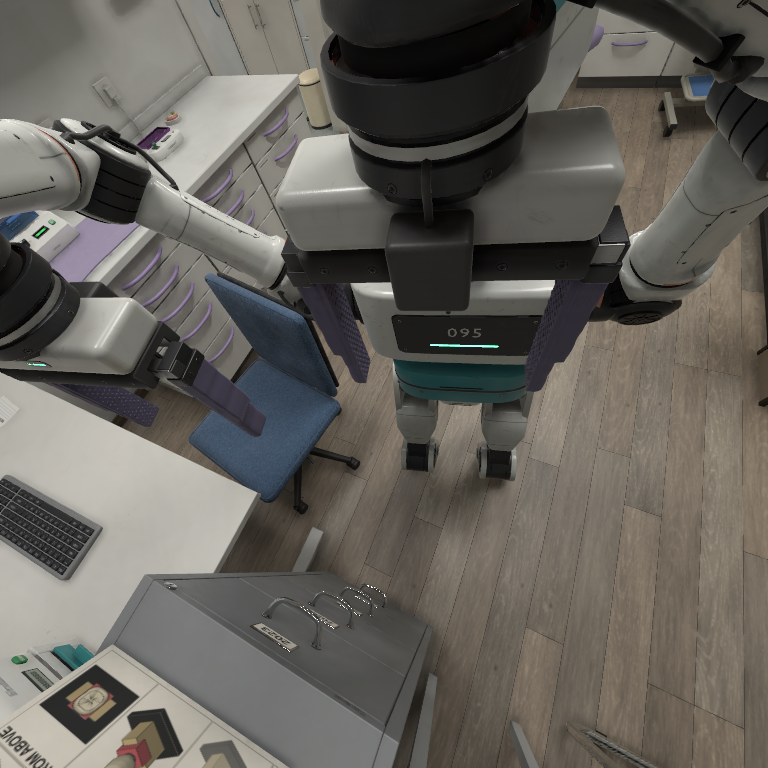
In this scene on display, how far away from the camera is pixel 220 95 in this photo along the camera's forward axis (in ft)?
5.66

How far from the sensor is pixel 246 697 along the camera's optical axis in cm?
47.9

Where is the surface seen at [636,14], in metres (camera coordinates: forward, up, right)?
(0.112, 0.120, 0.082)

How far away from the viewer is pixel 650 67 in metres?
2.52

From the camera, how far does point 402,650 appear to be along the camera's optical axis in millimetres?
822

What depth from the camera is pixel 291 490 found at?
5.386ft

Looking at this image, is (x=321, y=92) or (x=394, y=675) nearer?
(x=394, y=675)

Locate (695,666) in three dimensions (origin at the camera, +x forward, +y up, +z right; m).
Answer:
(1.130, -0.930, 1.026)

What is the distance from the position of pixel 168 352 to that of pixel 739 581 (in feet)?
6.07

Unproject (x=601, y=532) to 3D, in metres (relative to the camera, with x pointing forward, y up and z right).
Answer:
(1.349, -0.583, 0.854)

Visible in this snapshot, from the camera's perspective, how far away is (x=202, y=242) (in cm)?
45.1

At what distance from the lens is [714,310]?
1.71 metres

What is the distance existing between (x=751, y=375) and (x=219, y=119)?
2.68 metres

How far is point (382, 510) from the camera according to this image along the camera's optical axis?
5.012 ft

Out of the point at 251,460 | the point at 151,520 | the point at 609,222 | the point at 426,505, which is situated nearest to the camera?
the point at 609,222

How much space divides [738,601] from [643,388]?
833 mm

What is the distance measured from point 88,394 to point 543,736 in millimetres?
1593

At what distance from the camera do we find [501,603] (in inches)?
51.03

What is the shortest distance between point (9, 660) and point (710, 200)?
124.8 centimetres

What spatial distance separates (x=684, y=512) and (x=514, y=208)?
1.74 meters

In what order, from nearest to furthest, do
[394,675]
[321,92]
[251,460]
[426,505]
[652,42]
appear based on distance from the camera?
1. [394,675]
2. [251,460]
3. [426,505]
4. [652,42]
5. [321,92]

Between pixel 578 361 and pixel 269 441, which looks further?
pixel 578 361

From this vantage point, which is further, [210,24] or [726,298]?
[210,24]
